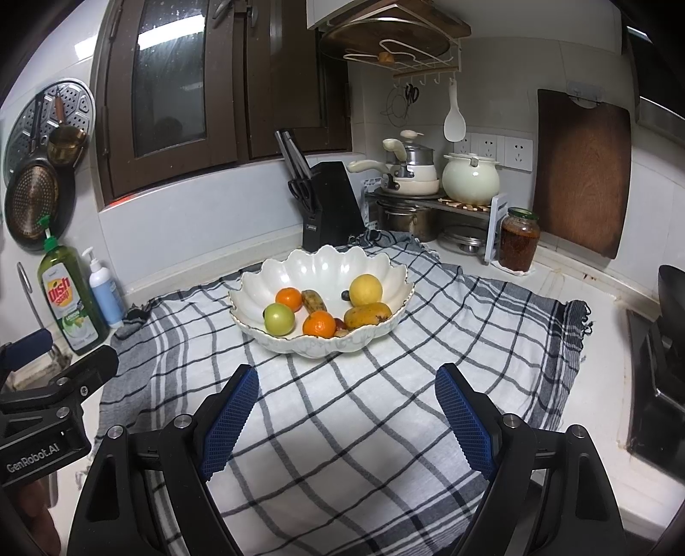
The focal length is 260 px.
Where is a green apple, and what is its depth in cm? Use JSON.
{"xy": [279, 317], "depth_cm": 36.5}
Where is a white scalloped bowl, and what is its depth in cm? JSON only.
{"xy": [329, 271], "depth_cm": 51.5}
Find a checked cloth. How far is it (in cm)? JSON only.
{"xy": [348, 460], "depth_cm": 22.4}
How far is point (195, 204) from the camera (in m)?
0.517
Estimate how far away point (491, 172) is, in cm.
53.5
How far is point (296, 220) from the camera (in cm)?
71.4
